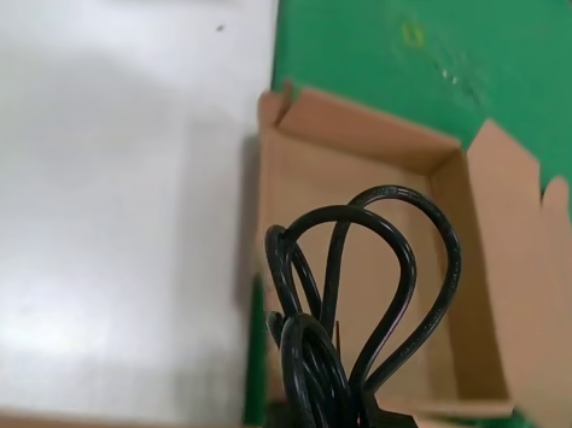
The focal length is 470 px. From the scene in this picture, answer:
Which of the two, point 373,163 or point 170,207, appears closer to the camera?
point 170,207

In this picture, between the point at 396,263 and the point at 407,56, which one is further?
the point at 407,56

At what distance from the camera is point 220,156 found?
1.308ft

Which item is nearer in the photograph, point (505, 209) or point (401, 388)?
point (401, 388)

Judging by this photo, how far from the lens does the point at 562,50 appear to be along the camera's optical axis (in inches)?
30.10

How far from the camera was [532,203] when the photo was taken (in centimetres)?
53.2

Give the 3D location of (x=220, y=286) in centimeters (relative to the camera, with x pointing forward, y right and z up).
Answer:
(34.9, -4.8, -5.4)

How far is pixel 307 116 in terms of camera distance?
1.341ft

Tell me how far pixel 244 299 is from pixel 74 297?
0.115 metres

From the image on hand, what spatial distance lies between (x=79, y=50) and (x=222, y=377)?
0.927ft

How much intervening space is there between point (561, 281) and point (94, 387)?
0.476m

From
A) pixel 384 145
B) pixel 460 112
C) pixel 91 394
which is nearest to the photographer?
pixel 91 394

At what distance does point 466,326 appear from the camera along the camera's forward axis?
39.8 centimetres

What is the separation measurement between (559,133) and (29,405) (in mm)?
690

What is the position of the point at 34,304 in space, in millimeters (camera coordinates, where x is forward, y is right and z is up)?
(297, -157, -57)

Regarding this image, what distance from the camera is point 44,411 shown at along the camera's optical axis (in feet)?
0.894

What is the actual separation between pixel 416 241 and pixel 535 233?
0.168 m

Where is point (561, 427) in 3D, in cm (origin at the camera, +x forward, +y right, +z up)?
(36.3, 22.3, -17.3)

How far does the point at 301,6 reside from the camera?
1.704ft

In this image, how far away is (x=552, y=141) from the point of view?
631 mm

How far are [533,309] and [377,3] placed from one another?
1.318 ft

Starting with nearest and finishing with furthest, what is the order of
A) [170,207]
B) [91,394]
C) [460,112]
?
[91,394], [170,207], [460,112]

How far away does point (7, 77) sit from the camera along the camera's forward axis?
0.357 metres
